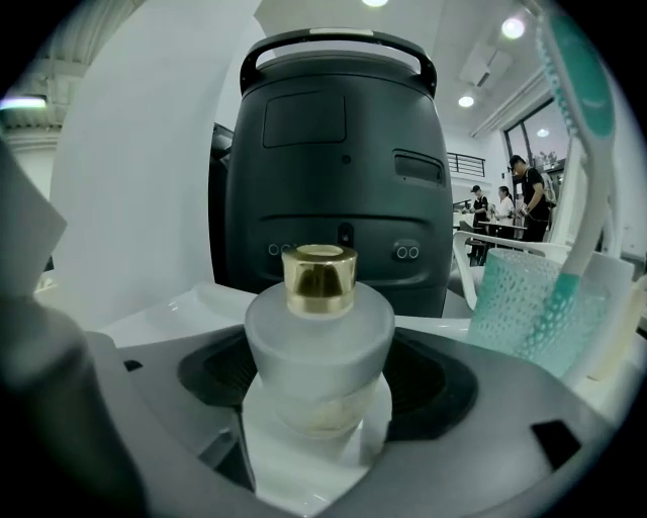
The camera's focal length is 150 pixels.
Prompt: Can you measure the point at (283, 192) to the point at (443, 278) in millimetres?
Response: about 362 mm

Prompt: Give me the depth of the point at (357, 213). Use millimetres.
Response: about 248 mm

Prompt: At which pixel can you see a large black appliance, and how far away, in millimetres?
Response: (334, 153), 231 mm

